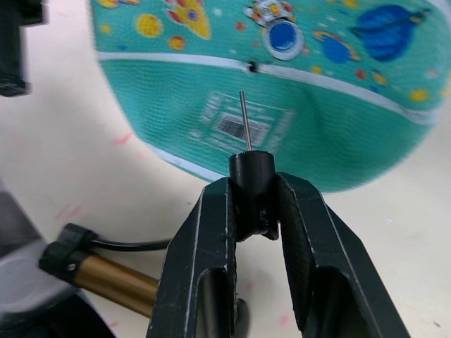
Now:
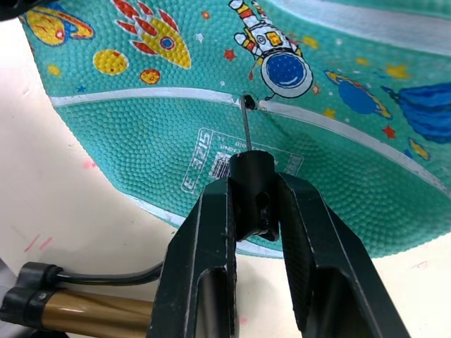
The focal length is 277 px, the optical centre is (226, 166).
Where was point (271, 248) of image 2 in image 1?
hidden
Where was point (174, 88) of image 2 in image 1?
[195, 55]
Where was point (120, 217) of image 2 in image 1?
[137, 186]
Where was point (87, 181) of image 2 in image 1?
[110, 153]
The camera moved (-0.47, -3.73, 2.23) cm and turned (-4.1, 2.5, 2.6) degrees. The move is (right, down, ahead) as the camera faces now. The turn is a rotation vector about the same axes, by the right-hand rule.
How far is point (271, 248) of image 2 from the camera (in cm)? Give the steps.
Same point in image 1: hidden, so can't triangulate
Estimated depth ≈ 11.3 cm
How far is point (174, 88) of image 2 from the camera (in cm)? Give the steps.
Same point in image 1: (195, 55)
Lens distortion: small
With the camera's turn undone = (195, 55) rotated by (4.1, -2.5, -2.6) degrees = (176, 32)
Disparity in y = 32 - 88 = -56 px
Pixels from centre = 32 - 166 = -134 px
Depth = (focal length · move down - pixels from centre · move ahead) / disparity = (277 · (-3.73) - (-134) · 2.23) / (-56) = (-1033.21 - (-298.82)) / (-56) = -734.39 / (-56) = 13.1 cm
